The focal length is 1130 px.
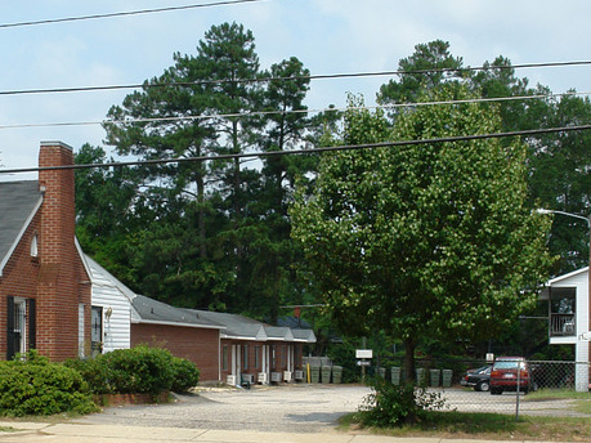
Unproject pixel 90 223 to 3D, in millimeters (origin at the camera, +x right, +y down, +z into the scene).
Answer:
(-14234, 105, 77499)

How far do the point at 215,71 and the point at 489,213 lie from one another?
5197 centimetres

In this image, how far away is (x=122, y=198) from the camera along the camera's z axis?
2983 inches

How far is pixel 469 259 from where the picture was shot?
21.2 meters

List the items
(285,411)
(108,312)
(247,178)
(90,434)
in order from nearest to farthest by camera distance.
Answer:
(90,434)
(285,411)
(108,312)
(247,178)

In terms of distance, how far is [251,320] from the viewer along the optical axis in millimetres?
66491

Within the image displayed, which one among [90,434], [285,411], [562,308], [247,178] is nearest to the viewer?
[90,434]

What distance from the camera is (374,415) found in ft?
76.8

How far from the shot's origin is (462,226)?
852 inches

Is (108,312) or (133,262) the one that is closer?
(108,312)

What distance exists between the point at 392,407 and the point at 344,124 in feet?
19.1

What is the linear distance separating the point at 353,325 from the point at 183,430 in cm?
401

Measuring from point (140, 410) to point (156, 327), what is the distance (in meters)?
17.1

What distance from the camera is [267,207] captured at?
237ft

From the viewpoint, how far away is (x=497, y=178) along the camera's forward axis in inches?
870

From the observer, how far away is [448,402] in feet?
94.0

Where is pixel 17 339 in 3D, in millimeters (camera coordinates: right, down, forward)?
(-6708, 2834, 26584)

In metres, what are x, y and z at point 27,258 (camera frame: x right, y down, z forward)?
(-6.72, 0.91, 27.75)

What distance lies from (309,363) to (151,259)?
469 inches

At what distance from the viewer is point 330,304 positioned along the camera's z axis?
2267 centimetres

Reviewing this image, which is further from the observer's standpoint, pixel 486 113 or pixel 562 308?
pixel 562 308

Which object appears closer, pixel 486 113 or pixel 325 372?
pixel 486 113

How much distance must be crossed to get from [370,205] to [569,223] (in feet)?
206
